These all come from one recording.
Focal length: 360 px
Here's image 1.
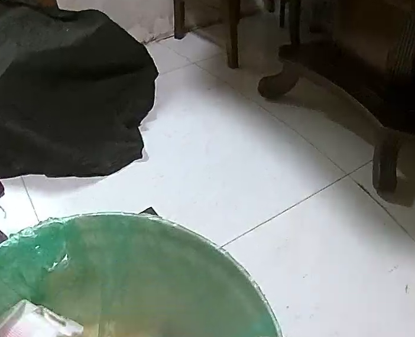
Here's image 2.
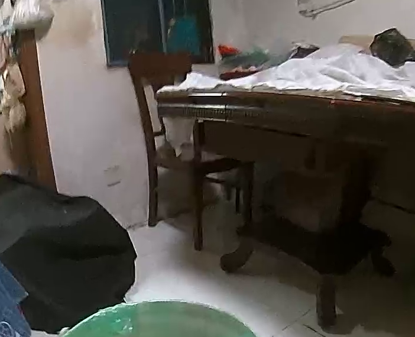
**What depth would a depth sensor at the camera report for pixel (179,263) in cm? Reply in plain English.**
154.2 centimeters or so.

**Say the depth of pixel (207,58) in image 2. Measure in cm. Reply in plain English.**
Approximately 229.4 centimeters.

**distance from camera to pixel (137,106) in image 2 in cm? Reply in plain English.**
About 187.7 centimeters.

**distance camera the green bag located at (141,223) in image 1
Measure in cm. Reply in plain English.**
I'd estimate 24.3 centimeters.

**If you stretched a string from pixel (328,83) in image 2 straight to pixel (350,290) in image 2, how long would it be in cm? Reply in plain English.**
Estimated: 78.1 centimeters.

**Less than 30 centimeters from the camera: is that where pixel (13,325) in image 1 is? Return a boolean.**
true

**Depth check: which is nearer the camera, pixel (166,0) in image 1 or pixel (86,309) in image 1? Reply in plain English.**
Pixel (86,309) in image 1, it seems.

